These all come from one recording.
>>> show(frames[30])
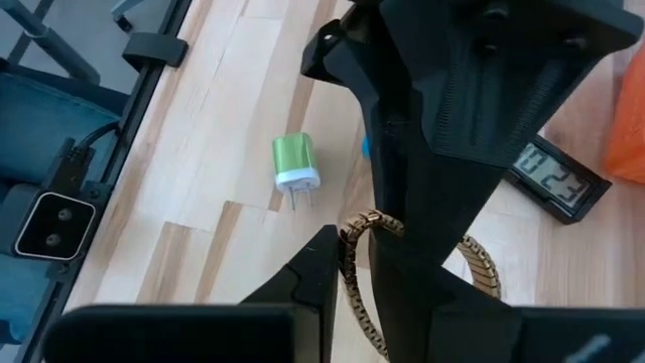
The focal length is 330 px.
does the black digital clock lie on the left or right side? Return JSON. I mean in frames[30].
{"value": "right"}

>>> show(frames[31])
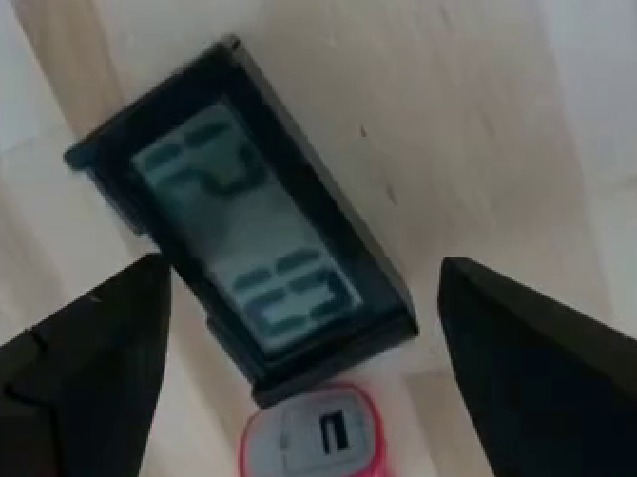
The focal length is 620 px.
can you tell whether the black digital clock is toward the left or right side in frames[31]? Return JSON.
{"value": "left"}

